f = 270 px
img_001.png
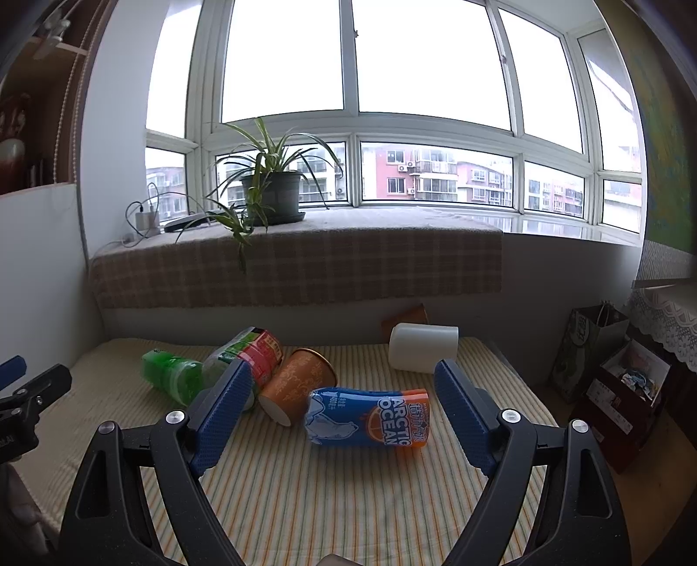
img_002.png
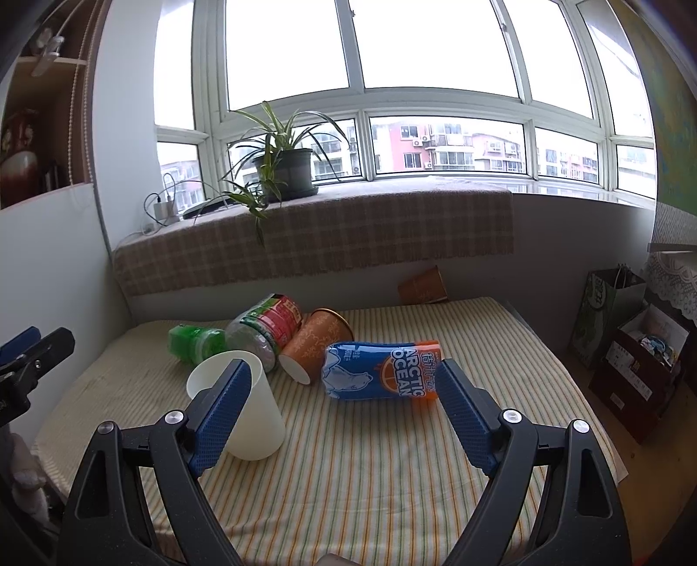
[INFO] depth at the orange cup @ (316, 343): 311 millimeters
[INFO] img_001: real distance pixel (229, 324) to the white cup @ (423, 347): 359 millimeters
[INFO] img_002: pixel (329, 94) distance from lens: 957 millimeters
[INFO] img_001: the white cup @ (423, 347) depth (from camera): 348 millimeters
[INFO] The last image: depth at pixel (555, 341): 566 millimeters
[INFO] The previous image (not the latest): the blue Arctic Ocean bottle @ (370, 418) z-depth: 235 millimeters
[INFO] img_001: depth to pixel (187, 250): 435 millimeters
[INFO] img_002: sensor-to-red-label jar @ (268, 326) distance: 322 millimeters
